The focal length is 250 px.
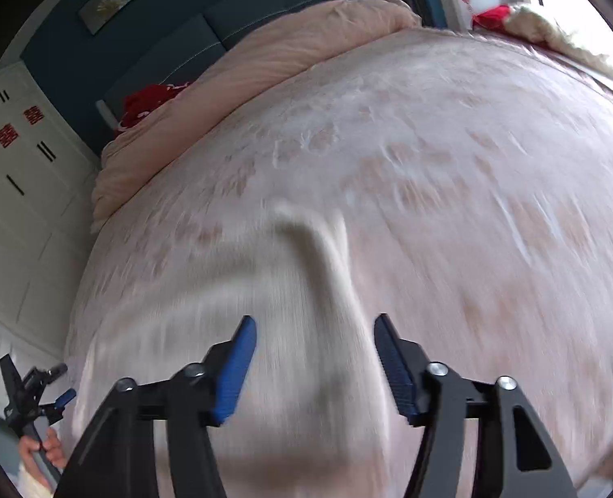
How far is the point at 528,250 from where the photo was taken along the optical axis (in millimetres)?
154

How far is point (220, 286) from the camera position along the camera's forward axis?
281 millimetres

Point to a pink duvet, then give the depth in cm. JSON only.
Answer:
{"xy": [273, 55], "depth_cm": 71.4}

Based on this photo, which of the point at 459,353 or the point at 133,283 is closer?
the point at 459,353

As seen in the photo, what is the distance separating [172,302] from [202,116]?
2.271 feet

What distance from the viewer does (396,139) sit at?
304mm

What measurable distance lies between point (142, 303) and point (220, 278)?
0.608 ft

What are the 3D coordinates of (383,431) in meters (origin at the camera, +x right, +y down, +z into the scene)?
(0.052, 0.125, 0.133)

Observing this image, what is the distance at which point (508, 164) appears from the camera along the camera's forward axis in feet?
0.659

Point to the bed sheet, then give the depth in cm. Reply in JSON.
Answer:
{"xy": [476, 169], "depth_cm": 21.7}

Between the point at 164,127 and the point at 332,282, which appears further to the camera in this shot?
the point at 164,127

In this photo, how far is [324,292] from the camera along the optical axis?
8.17 inches

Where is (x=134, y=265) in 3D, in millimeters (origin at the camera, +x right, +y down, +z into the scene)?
(-359, 30, 436)

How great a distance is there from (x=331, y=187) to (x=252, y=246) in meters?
0.117

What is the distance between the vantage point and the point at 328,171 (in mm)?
317

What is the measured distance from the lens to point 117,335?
334 mm

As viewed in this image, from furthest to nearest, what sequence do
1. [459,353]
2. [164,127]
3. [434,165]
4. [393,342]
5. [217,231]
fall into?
[164,127]
[217,231]
[434,165]
[459,353]
[393,342]

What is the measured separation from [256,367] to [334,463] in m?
0.108

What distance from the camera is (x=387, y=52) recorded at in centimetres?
58.9
